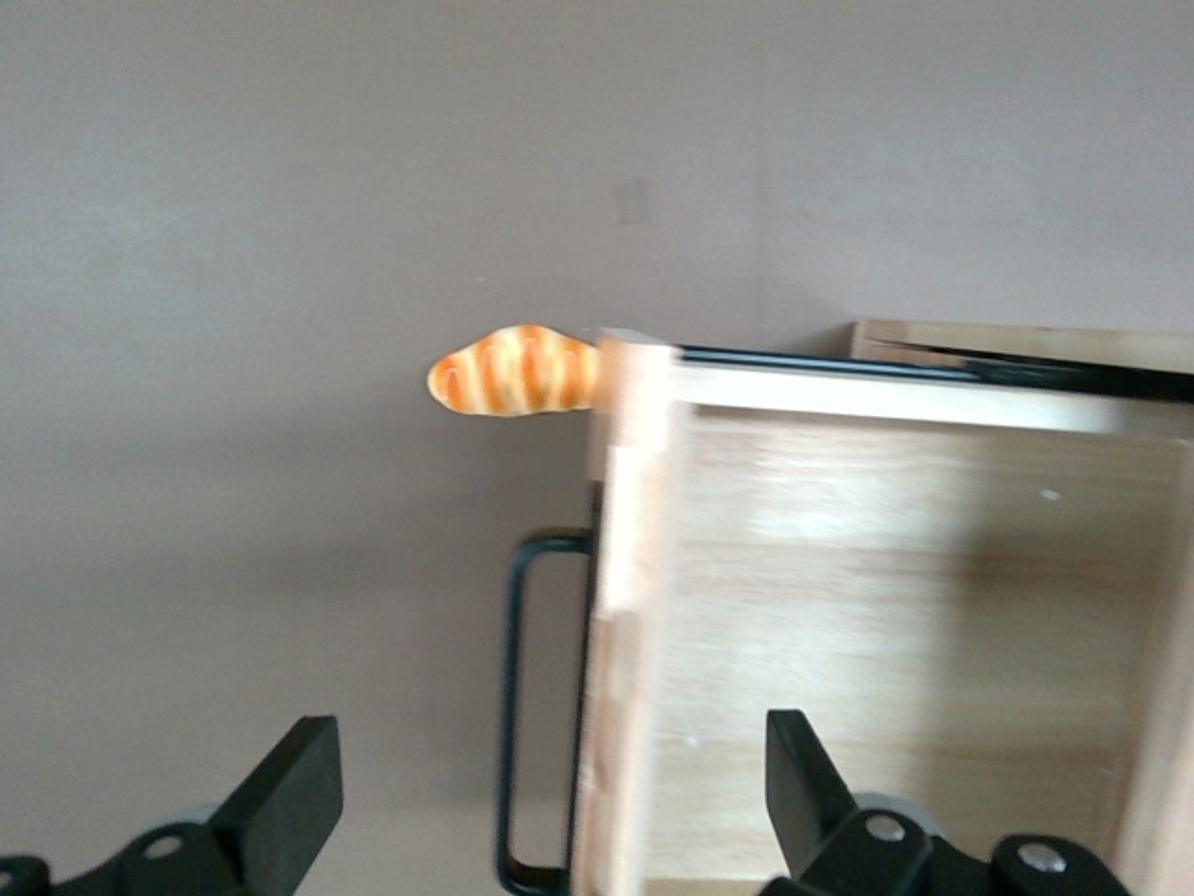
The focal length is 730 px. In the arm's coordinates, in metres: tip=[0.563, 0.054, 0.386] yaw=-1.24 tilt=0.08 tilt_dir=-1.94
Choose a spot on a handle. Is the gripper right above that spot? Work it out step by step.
Handle: at (562, 542)
Where the gripper would land: (551, 418)
Error right in the picture ~ 0.004 m
Error up in the picture ~ -0.019 m
Picture right, in the arm's axes = (cos(yaw), sin(yaw)) = (cos(-1.24), sin(-1.24)) = (0.325, -0.946)
Picture up, in the arm's axes = (-sin(yaw), cos(yaw)) = (0.946, 0.325)
Move = error right * picture right + error up * picture up = 0.004 * (0.325, -0.946) + (-0.019) * (0.946, 0.325) = (-0.017, -0.010) m
Target = tip + move = (0.563, 0.054) + (-0.017, -0.010) = (0.546, 0.044) m
Length of the move = sqrt((-0.017)**2 + (-0.010)**2) = 0.01972 m
Lined up (within 0.02 m)? 0.01972 < 0.02, so yes
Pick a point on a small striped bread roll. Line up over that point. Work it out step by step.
Small striped bread roll: at (519, 372)
Where the gripper would land: (551, 418)
Error right in the picture ~ -0.021 m
Error up in the picture ~ 0.038 m
Picture right, in the arm's axes = (cos(yaw), sin(yaw)) = (cos(-1.24), sin(-1.24)) = (0.325, -0.946)
Picture up, in the arm's axes = (-sin(yaw), cos(yaw)) = (0.946, 0.325)
Move = error right * picture right + error up * picture up = -0.021 * (0.325, -0.946) + 0.038 * (0.946, 0.325) = (0.029, 0.032) m
Target = tip + move = (0.563, 0.054) + (0.029, 0.032) = (0.592, 0.086) m
Length of the move = sqrt(0.029**2 + 0.032**2) = 0.043 m
Lined up to begin with (within 0.02 m)? 0.043 >= 0.02, so no
